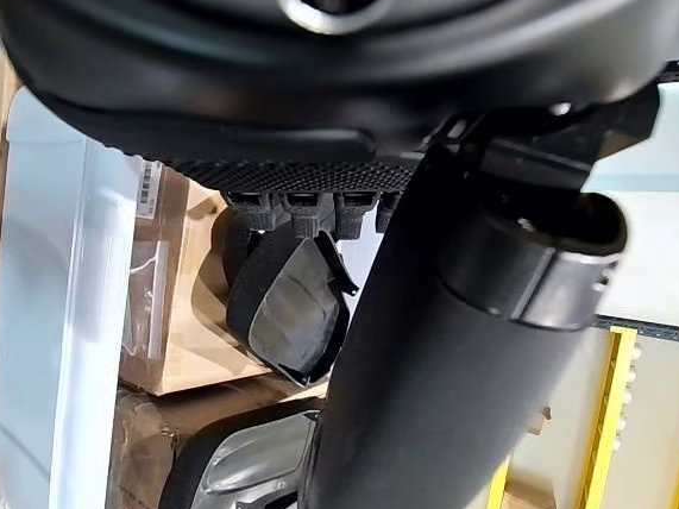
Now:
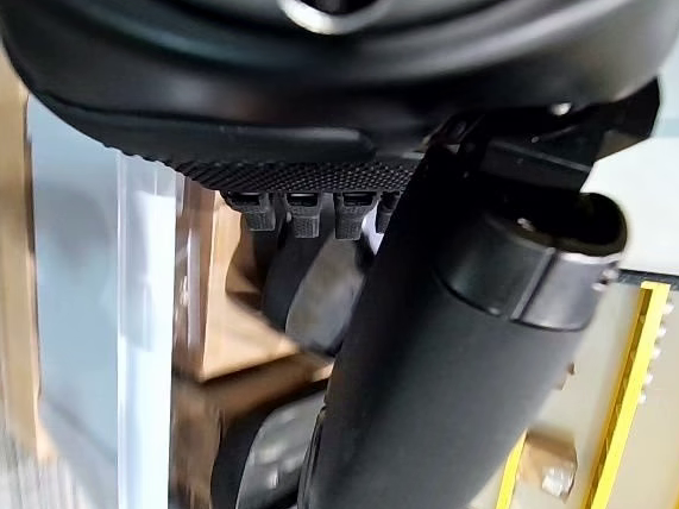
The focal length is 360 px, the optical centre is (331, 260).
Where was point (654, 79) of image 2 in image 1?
on the gripper
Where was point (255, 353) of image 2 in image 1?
[218, 370]
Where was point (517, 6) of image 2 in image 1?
on the gripper
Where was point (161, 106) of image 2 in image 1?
on the gripper
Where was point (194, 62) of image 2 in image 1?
on the gripper
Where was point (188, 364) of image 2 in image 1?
[146, 381]
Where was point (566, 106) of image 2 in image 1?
on the gripper
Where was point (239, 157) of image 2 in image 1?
on the gripper
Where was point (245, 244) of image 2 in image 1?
[214, 257]
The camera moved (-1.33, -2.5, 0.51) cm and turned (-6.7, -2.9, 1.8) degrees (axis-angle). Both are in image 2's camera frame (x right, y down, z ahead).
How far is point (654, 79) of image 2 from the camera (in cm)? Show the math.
Match in image 1: it moves with the camera, so can't triangulate
Depth ≈ 5.0 cm
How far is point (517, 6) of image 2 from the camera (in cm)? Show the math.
Match in image 1: it moves with the camera, so can't triangulate
Depth ≈ 4.1 cm
